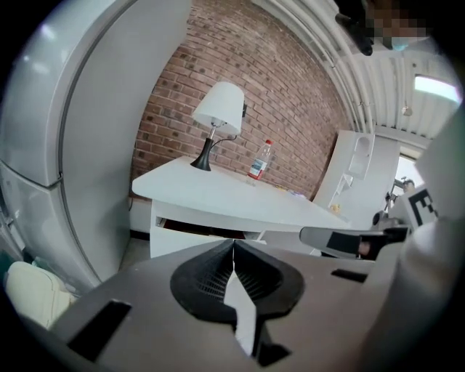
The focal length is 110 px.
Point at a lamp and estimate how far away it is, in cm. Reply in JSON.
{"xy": [217, 109], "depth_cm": 33.4}
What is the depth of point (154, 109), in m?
0.51
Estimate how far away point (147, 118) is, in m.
0.52
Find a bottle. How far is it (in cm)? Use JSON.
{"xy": [261, 161], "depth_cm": 48.3}
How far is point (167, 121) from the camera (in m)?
0.57
